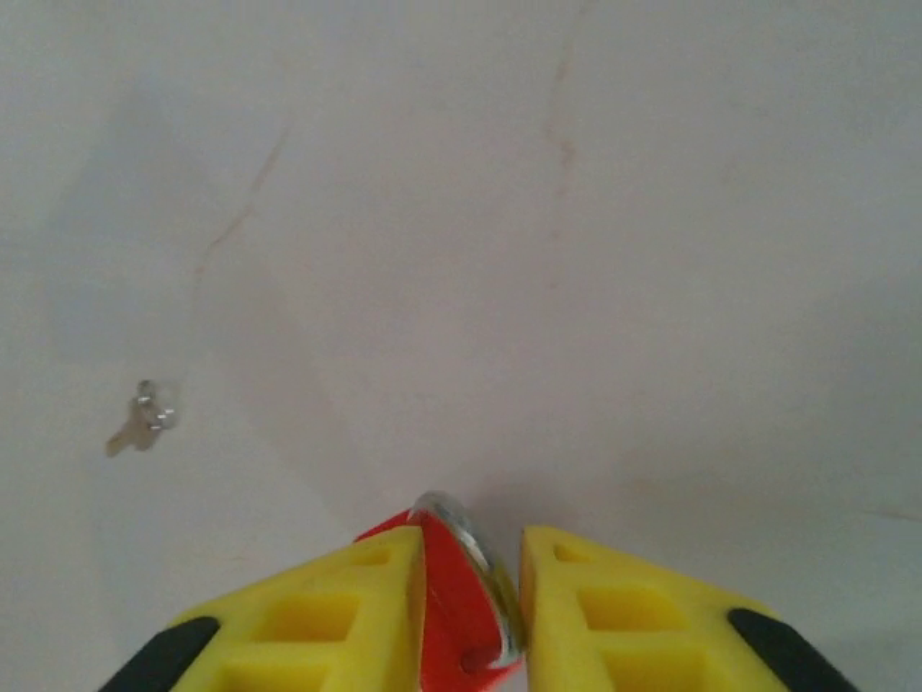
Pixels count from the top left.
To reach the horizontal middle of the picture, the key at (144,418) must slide right.
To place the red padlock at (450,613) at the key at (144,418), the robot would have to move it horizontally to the left in the image.
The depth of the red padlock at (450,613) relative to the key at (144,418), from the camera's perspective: closer.
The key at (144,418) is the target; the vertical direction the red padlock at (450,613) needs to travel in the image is up.
